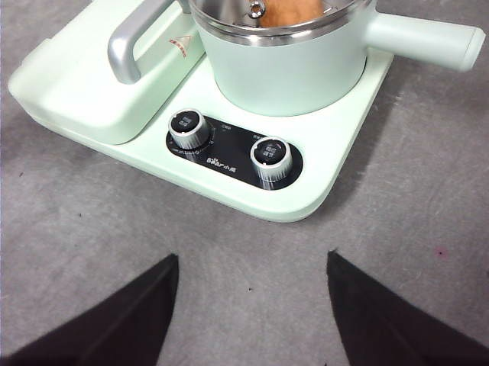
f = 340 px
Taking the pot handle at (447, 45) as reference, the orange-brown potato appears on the left side in the photo.
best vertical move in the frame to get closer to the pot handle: up
